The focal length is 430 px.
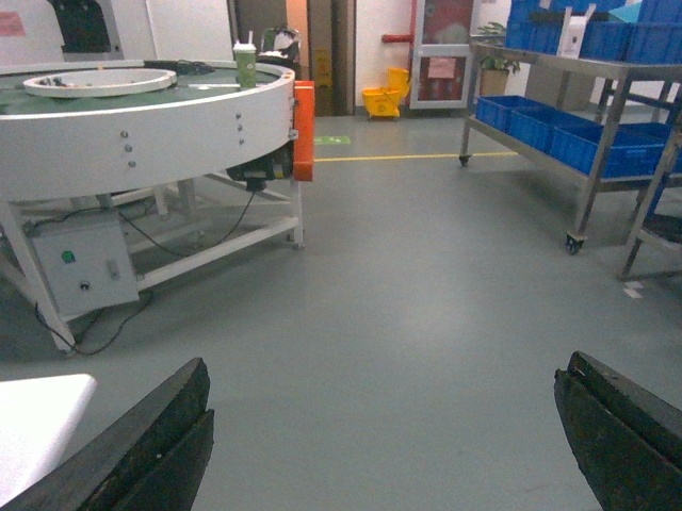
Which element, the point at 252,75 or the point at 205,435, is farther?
the point at 252,75

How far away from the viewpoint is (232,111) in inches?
58.29

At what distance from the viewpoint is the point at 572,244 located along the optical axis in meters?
2.23

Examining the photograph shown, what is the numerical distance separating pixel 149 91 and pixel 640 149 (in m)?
2.26

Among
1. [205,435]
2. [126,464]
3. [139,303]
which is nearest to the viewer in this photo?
[126,464]

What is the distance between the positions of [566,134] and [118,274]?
222.2 centimetres

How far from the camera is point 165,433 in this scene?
0.259 feet

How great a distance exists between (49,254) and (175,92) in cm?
85.0

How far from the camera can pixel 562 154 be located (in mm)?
2335

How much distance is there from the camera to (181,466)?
0.08m

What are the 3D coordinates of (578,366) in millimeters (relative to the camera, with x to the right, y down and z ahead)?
(52, 23, 99)

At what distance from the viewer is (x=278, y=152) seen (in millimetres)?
1884

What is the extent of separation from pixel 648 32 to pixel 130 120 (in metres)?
2.28

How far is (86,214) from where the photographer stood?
1.48m

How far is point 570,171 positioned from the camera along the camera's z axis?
2.22 m

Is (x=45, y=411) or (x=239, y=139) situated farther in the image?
(x=239, y=139)

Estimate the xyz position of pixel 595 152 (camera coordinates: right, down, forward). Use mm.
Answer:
(1183, -554, 2085)

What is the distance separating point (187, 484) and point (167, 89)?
2.11 metres

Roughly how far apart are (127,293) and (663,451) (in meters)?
1.72

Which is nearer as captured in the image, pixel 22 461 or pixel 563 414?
pixel 563 414

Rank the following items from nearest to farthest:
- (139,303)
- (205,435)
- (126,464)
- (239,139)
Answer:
1. (126,464)
2. (205,435)
3. (239,139)
4. (139,303)

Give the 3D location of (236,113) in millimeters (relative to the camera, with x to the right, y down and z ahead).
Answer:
(-398, -532, 1491)

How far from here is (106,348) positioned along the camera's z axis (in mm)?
1615
